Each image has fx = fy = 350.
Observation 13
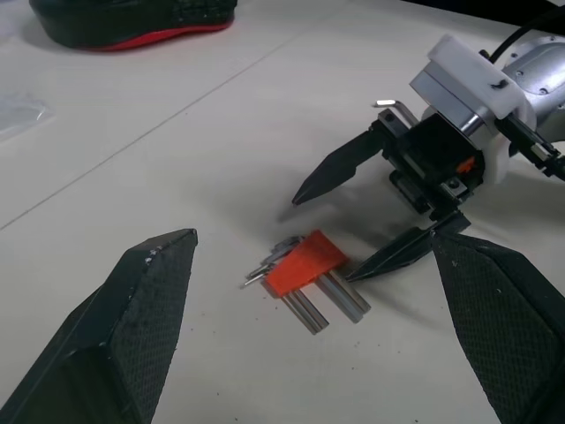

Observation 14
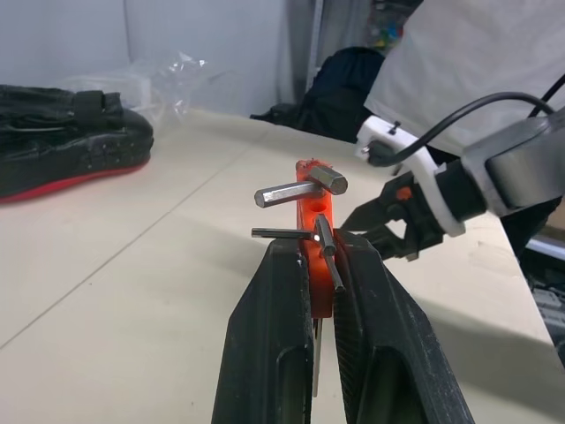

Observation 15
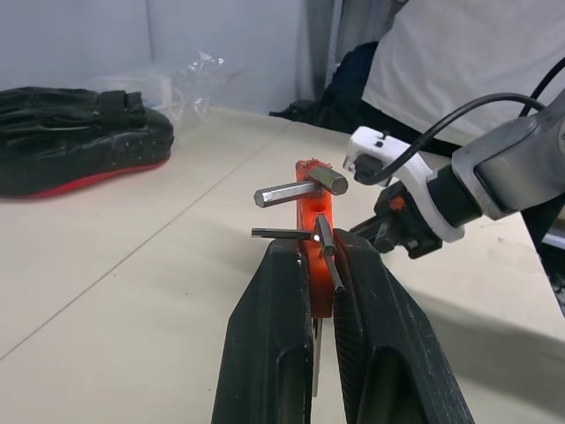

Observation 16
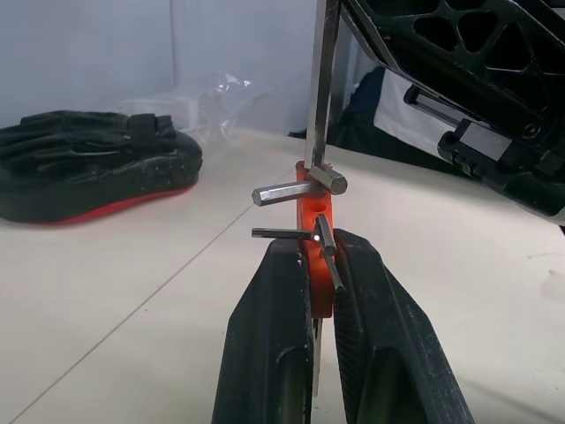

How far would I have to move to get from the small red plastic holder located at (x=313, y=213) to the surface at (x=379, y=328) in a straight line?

around 4.1 centimetres

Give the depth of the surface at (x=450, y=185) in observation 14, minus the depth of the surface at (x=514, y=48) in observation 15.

-36.7 centimetres

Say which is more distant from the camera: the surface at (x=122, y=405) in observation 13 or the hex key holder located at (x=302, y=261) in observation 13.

the hex key holder located at (x=302, y=261) in observation 13

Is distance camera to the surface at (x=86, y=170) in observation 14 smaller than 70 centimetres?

yes

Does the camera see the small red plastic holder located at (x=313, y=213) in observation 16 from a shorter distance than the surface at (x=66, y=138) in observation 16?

yes

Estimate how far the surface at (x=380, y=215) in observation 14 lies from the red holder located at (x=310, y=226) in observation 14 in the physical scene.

around 19.3 centimetres

